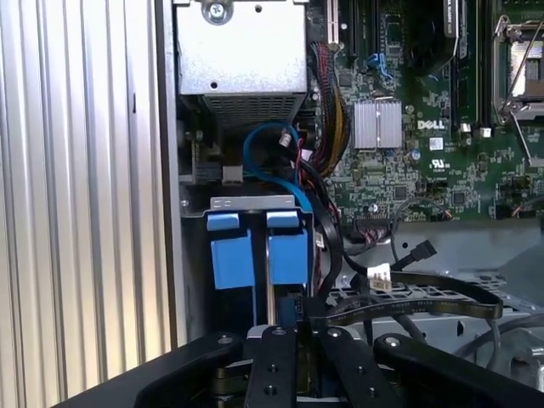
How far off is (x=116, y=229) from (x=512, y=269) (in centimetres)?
36.0

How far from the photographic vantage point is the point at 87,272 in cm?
32.3

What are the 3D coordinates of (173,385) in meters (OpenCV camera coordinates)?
(-0.027, 0.049, 0.091)

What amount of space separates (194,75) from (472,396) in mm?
161

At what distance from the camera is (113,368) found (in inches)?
12.97

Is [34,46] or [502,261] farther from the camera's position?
[502,261]

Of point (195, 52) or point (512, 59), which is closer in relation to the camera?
point (195, 52)

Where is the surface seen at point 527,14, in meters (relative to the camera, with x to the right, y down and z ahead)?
(0.238, -0.181, 0.311)

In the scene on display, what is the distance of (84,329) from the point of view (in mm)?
326

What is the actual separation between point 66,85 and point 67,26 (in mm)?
54

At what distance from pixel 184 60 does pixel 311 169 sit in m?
0.109

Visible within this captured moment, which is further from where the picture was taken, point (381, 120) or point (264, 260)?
point (381, 120)

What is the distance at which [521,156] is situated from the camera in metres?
0.321

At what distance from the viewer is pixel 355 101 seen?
308 mm

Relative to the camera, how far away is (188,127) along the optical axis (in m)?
0.189

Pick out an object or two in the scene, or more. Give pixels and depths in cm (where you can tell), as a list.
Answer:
- green motherboard (425, 111): 31.3 cm
- grey power supply box (242, 51): 16.2 cm
- disk (234, 262): 17.6 cm
- blue cable (291, 189)

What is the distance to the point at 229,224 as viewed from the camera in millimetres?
171

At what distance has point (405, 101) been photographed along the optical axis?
1.021 ft
